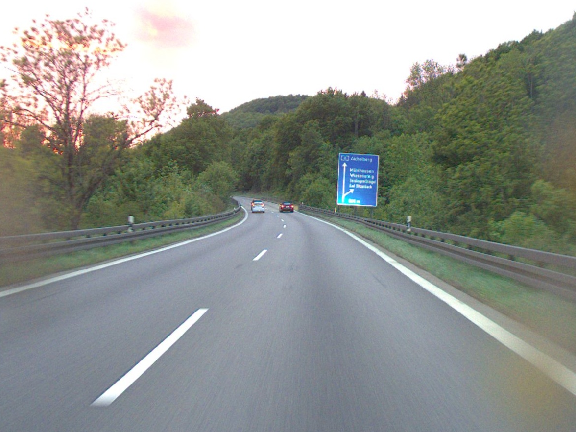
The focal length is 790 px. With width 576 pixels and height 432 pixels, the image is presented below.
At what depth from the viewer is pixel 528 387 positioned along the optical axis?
6.96 m

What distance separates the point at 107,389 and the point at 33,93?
47.6m

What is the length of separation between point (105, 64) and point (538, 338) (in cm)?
4390

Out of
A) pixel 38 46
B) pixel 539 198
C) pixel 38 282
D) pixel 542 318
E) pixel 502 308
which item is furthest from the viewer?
pixel 38 46

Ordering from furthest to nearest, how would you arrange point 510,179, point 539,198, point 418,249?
point 510,179 → point 539,198 → point 418,249

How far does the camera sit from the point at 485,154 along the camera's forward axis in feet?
136

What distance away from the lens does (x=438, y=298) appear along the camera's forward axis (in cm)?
1382

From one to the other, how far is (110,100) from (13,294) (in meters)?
37.2

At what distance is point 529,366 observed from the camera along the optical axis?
25.8 feet

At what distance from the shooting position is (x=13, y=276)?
17.2 metres

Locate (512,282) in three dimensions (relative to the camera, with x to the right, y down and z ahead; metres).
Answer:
(3.93, 1.10, 13.65)

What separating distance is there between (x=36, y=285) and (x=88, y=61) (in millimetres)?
39573

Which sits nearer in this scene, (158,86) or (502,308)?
(502,308)

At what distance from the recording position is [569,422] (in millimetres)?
5833

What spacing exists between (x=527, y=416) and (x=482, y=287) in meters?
8.12

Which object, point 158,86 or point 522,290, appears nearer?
point 522,290

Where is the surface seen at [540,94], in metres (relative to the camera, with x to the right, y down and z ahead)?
(13.76, -6.33, 42.51)

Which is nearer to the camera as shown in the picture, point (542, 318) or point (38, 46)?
point (542, 318)

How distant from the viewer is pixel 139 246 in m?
30.6

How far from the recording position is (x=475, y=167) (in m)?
40.6

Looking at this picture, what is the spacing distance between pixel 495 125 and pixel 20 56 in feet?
93.1

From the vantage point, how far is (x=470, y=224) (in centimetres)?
4100

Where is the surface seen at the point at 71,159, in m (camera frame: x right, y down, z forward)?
(-13.47, -3.32, 50.09)
